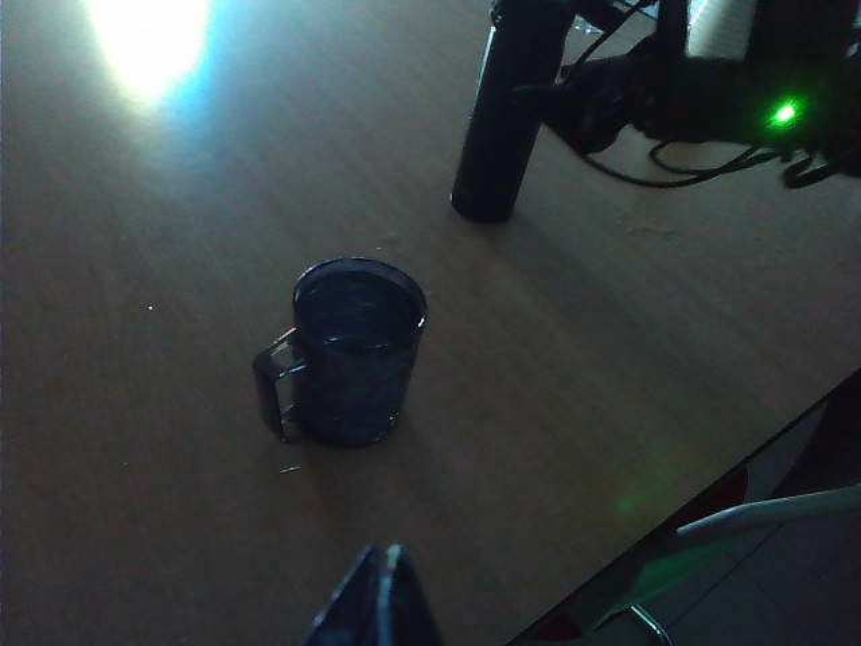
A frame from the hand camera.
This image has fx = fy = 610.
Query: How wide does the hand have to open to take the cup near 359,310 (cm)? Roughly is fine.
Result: About 8 centimeters
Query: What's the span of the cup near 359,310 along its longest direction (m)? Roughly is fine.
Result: About 0.12 meters
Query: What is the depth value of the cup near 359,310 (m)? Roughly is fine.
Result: About 0.38 meters
